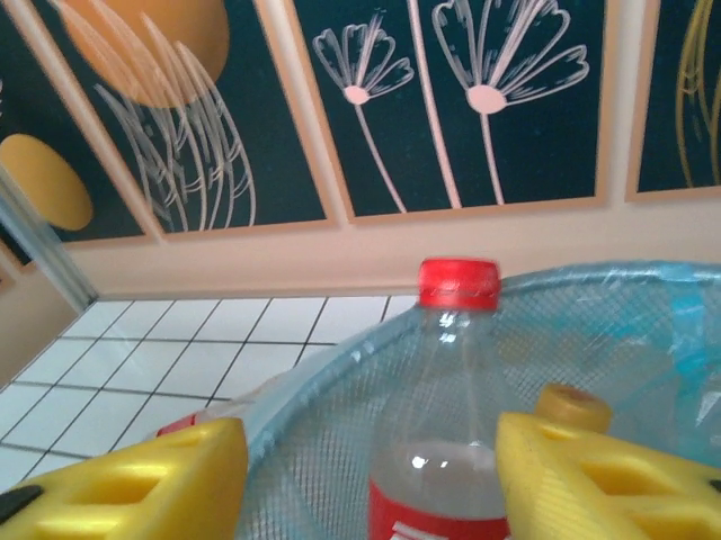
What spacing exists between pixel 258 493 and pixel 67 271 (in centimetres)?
91.5

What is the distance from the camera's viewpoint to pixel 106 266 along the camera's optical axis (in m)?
0.856

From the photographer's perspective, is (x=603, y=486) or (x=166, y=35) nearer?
(x=603, y=486)

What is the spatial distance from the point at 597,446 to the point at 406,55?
1.614ft

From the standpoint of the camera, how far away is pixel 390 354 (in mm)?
176

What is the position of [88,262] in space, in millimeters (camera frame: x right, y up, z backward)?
(-531, 24, -863)

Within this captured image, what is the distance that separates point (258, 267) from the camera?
0.747 meters

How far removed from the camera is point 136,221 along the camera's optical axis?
75.6 centimetres

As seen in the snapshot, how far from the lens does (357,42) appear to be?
48.8cm

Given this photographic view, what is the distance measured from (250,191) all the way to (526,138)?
0.384 m

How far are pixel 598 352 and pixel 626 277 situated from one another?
0.033 metres

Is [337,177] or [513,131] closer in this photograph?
[513,131]

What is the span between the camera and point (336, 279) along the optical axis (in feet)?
2.353

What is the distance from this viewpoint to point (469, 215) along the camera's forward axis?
1.919 ft

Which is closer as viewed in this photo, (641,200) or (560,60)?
(560,60)

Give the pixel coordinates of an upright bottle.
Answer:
[451, 449]

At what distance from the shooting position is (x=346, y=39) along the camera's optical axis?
0.491 metres

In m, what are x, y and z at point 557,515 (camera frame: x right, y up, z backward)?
(0.030, -0.036, -0.066)
